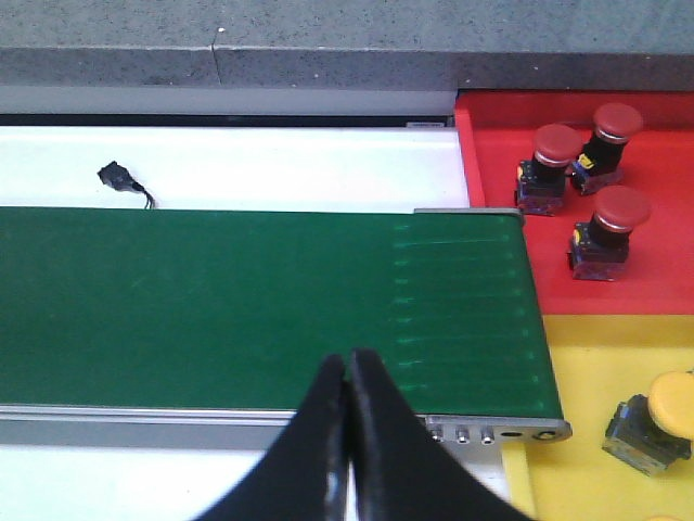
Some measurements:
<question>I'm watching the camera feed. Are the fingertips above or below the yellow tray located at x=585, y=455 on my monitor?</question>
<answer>above</answer>
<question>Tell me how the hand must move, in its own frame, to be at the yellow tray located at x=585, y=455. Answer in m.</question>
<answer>0.152 m right, 0.177 m down, 0.183 m forward</answer>
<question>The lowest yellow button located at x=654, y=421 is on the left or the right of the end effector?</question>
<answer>right</answer>
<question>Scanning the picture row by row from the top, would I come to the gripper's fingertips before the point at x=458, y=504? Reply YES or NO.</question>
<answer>YES</answer>
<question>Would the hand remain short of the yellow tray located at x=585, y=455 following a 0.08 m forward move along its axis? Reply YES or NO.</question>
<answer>YES</answer>
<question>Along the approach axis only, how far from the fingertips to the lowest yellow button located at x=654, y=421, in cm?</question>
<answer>around 14.7 cm</answer>
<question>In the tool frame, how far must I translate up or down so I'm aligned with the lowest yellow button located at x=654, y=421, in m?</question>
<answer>0.122 m down</answer>
